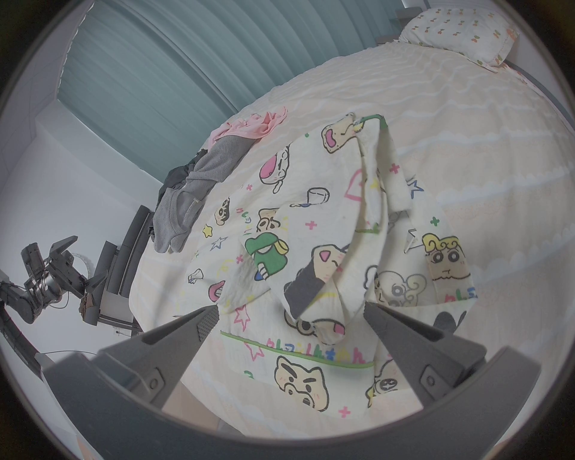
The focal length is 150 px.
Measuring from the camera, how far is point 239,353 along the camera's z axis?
0.124m

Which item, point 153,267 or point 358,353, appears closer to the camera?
point 358,353

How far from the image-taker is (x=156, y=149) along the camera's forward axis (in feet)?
4.643

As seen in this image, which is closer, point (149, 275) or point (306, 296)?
point (306, 296)

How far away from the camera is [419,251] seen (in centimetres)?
10.1

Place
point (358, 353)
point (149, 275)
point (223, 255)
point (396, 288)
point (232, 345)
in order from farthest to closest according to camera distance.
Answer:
point (149, 275) → point (223, 255) → point (232, 345) → point (396, 288) → point (358, 353)

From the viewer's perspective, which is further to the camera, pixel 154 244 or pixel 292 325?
pixel 154 244

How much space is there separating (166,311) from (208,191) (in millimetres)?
343

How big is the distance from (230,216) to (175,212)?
0.271 metres

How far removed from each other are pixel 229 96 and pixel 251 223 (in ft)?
4.897

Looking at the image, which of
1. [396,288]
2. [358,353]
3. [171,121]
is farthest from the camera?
[171,121]

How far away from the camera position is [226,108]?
112.2 cm

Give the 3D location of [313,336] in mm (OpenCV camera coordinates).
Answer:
(19, 77, 98)

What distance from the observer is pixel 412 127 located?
150 millimetres

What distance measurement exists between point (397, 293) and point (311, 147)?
135mm

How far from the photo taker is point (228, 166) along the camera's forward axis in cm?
38.1

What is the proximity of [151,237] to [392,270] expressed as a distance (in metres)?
0.805

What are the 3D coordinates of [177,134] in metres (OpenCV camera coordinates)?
(-1.192, -1.039, 1.295)

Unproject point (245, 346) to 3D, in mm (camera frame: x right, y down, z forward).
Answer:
(-39, 109, 123)

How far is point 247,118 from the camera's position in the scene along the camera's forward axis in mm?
658

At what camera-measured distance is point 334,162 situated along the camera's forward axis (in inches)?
4.14

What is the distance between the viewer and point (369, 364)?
0.069m

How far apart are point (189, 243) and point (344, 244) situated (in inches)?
14.68
